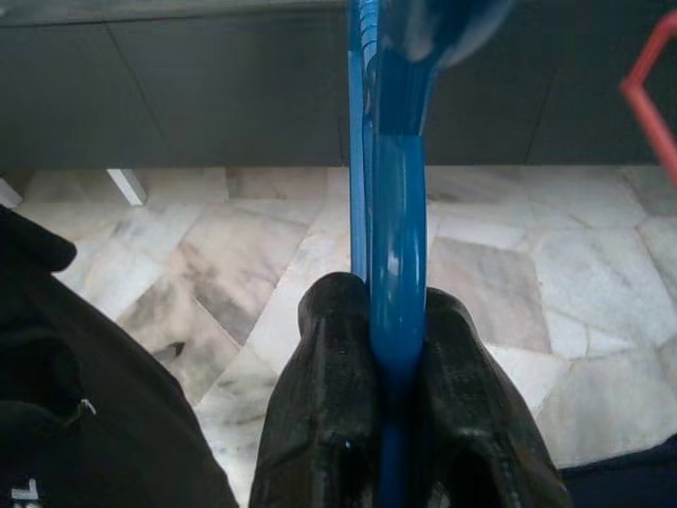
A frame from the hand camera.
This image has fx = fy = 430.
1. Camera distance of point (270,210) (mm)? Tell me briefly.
The camera is separated from point (270,210) by 1184 mm.
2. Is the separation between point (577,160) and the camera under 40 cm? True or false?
false
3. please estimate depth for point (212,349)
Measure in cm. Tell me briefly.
The distance between the lens and point (212,349) is 95.2 cm.
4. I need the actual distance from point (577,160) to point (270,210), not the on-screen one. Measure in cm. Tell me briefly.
The straight-line distance between point (577,160) and point (270,210) is 74.8 cm.
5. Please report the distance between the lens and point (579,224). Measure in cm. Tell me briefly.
In this image, the depth of point (579,224) is roughly 106.8 cm.
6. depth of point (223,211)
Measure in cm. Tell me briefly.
Point (223,211) sits 120.0 cm from the camera.
